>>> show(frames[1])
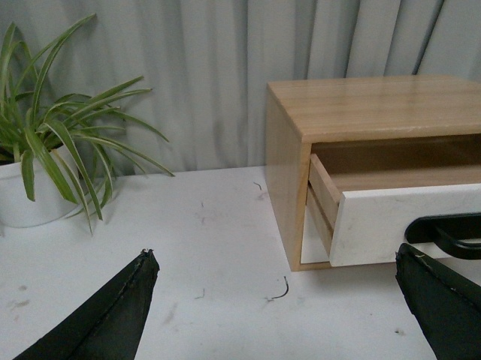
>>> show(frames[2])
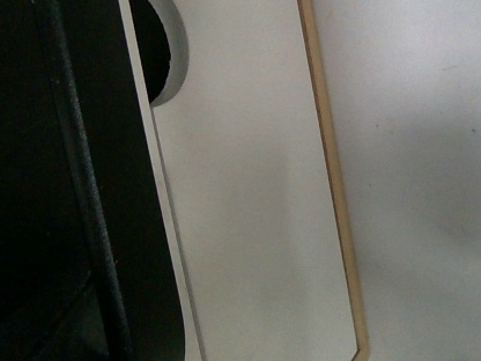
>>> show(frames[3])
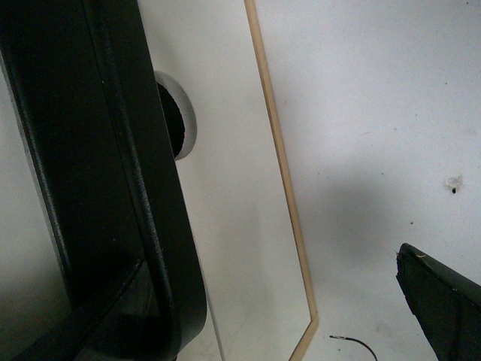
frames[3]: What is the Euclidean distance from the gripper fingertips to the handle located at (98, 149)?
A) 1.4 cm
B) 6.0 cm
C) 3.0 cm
B
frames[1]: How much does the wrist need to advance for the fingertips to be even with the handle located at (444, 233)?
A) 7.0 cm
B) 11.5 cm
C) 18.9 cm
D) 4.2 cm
B
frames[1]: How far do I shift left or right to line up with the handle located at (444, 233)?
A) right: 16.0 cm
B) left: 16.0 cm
A
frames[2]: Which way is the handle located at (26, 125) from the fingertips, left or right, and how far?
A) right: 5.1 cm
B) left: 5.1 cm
B
